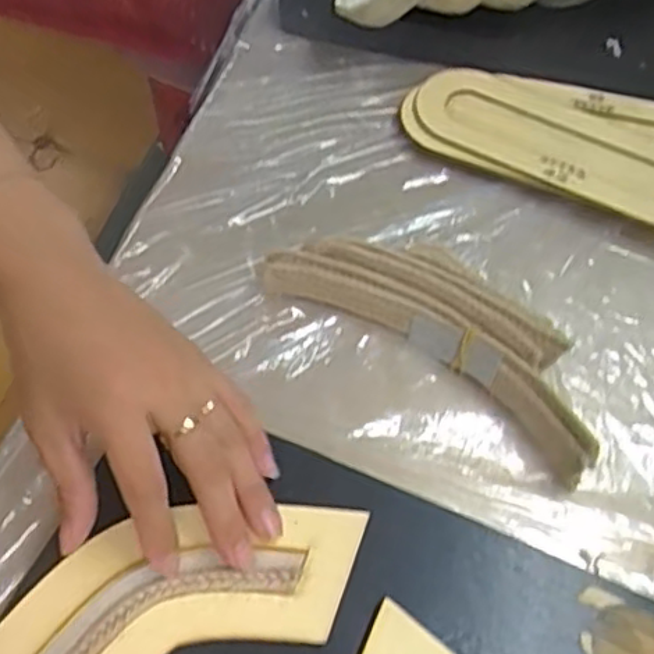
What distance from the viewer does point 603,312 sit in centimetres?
47.5

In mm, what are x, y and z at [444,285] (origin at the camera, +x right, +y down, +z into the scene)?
(63, -21, 437)

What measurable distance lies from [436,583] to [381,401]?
109 mm

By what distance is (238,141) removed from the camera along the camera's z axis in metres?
0.528

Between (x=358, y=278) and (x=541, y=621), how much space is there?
7.87 inches

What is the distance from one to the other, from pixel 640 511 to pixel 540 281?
0.493 ft

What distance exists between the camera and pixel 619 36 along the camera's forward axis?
1.957 feet

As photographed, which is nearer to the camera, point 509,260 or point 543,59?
point 509,260

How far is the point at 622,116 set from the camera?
559 millimetres

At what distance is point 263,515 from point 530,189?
0.954 ft

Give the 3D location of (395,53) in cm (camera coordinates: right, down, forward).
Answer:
(4.8, -19.1, 59.0)

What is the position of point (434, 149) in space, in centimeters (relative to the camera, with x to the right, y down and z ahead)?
(6.9, -11.3, 53.3)

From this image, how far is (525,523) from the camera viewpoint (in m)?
0.384

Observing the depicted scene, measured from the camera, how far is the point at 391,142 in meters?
0.534

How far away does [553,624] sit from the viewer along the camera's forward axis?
33.6cm

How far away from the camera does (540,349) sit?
41.7cm

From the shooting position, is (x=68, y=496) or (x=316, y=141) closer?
(x=68, y=496)

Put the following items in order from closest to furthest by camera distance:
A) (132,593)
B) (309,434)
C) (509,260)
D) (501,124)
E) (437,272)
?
(132,593) → (309,434) → (437,272) → (509,260) → (501,124)

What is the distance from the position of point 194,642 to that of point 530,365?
218 mm

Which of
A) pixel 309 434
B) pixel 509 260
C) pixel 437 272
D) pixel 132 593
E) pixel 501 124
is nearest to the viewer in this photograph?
pixel 132 593

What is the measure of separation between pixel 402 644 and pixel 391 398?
14.0 cm

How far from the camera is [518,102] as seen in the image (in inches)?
21.79

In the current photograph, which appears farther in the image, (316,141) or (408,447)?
(316,141)
